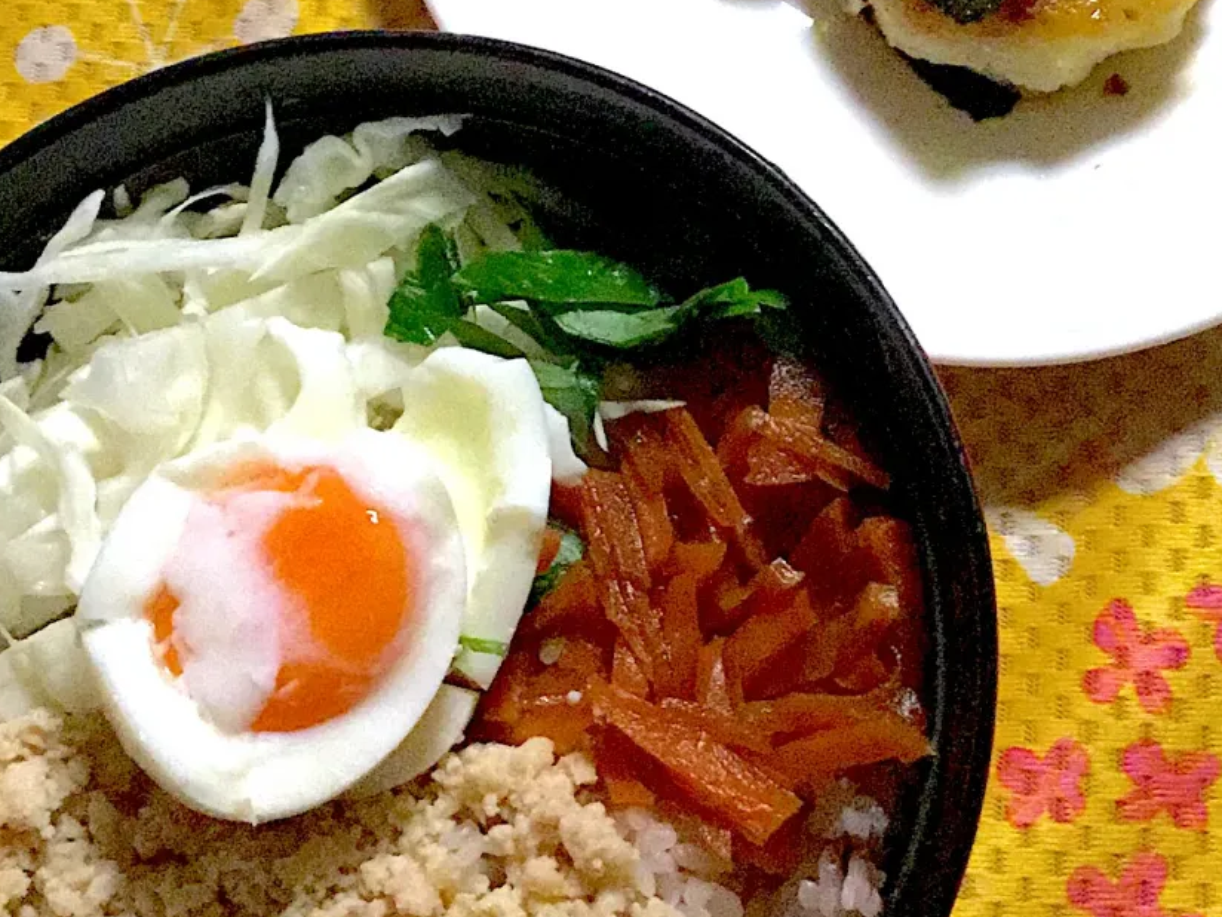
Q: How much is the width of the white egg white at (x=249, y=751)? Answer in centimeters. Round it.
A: Approximately 5 centimeters.
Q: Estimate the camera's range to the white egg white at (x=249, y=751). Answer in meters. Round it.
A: Approximately 0.32 meters.
